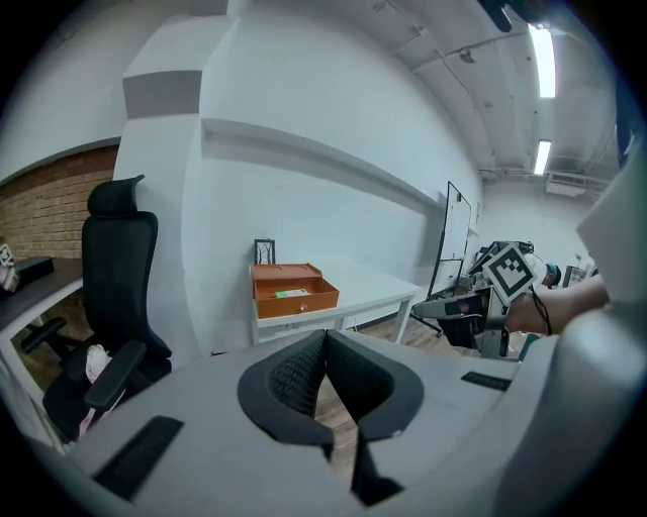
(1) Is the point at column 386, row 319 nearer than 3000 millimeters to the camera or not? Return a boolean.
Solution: True
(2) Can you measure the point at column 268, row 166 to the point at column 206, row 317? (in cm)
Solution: 108.0 centimeters.
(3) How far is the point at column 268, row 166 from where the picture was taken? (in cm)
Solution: 84.0 centimeters.
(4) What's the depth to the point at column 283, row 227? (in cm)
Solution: 97.7 centimeters.
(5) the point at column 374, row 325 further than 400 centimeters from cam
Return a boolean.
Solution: False
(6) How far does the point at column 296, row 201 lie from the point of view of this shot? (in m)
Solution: 0.980 meters.
